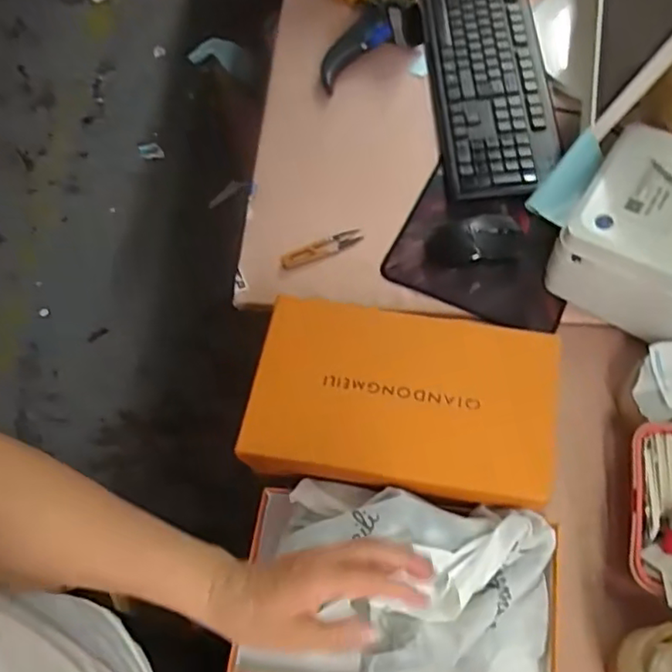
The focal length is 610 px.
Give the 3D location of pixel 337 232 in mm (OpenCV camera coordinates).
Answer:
(9, -117, 755)

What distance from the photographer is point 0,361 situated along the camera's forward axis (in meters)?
1.52

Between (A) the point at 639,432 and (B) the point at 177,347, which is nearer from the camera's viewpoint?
(A) the point at 639,432

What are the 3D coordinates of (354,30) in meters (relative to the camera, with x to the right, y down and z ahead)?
(0.033, -0.395, 0.865)

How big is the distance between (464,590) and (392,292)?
0.36 m

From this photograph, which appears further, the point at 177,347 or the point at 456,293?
the point at 177,347

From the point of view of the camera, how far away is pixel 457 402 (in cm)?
56.1

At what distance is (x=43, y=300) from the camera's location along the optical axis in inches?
60.44

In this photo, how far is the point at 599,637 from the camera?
1.713 ft

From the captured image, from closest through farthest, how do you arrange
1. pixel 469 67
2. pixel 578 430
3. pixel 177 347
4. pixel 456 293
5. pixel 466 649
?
pixel 466 649, pixel 578 430, pixel 456 293, pixel 469 67, pixel 177 347

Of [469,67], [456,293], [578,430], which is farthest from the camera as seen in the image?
[469,67]

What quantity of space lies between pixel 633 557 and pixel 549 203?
373mm

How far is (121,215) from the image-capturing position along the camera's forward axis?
164.0cm

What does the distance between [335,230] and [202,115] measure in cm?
113.8

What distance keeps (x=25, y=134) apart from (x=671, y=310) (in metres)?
1.72

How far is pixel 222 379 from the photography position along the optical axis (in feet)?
4.54

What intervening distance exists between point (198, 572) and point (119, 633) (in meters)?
0.15

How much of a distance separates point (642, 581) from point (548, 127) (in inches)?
22.17

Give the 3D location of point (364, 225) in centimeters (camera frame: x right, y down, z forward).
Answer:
(4.0, -12.5, 74.8)

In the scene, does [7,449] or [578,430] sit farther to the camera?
[578,430]

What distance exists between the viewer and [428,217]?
2.483 feet

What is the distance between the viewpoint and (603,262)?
1.967 feet

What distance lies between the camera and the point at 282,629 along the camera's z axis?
381mm
